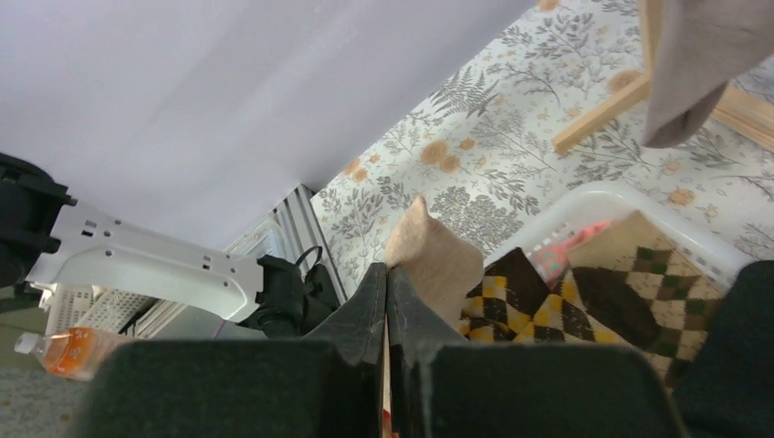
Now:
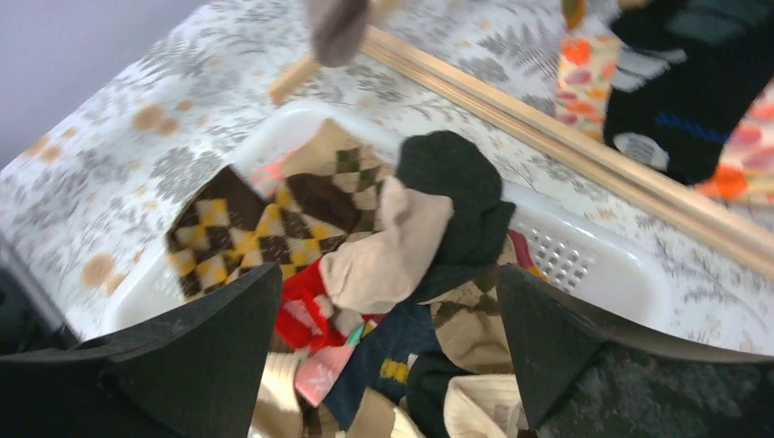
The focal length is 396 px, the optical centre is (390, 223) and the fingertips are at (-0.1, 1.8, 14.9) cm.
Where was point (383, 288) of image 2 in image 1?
out of view
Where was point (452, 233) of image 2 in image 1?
out of view
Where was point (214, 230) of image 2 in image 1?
[491, 301]
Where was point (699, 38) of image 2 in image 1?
out of view
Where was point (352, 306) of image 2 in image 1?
out of view
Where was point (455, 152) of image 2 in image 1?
out of view
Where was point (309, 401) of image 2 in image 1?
out of view
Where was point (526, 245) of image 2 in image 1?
out of view
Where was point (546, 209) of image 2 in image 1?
out of view
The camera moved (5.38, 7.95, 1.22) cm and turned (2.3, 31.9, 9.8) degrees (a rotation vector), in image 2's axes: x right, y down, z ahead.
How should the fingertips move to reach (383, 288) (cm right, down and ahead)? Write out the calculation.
Same point in image 1: out of view, so can't triangulate
Depth ≈ 25.5 cm
Right of the camera = (x − centre x) × depth / focal length = (383 − 390) × 25.5 / 396 = -0.5 cm
Down from the camera = (y − centre y) × depth / focal length = (288 − 223) × 25.5 / 396 = 4.2 cm
Offset = (right, down, depth) − fingertips = (-0.5, 4.2, 25.5) − (-0.1, 1.8, 14.9) = (-0.4, 2.4, 10.6) cm
If I closed now, would that point be between the fingertips? no
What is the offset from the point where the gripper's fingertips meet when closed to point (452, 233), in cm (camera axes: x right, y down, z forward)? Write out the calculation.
Same point in image 1: out of view, so can't triangulate
Depth ≈ 27.2 cm
Right of the camera = (x − centre x) × depth / focal length = (452 − 390) × 27.2 / 396 = 4.3 cm
Down from the camera = (y − centre y) × depth / focal length = (233 − 223) × 27.2 / 396 = 0.7 cm
Offset = (right, down, depth) − fingertips = (4.3, 0.7, 27.2) − (-0.1, 1.8, 14.9) = (4.4, -1.1, 12.3) cm
If I closed now, would that point be between the fingertips? no
